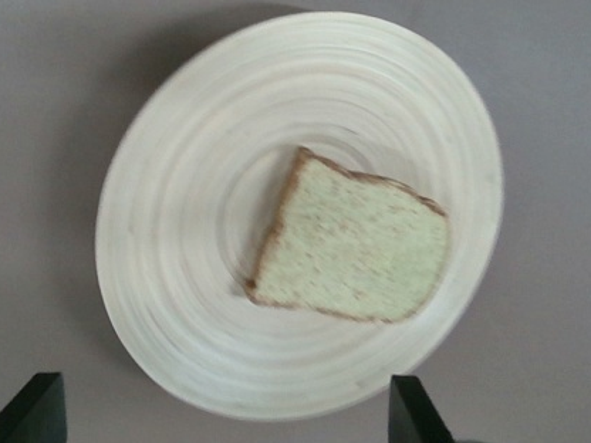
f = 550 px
Q1. How far does the camera sit from the spot at column 374, row 209 in cm?
A1. 41.1

Q2. How far does the camera sit from the spot at column 188, row 146 in cm?
A2. 35.1

Q3. How far does the camera sit from the plate at column 188, row 234 in cm?
A3. 38.1

Q4. How far does the camera sit from the spot at column 348, row 264 in cm?
A4. 42.0

Q5. How far does the camera sit from the spot at column 482, row 266 in cm?
A5. 45.5

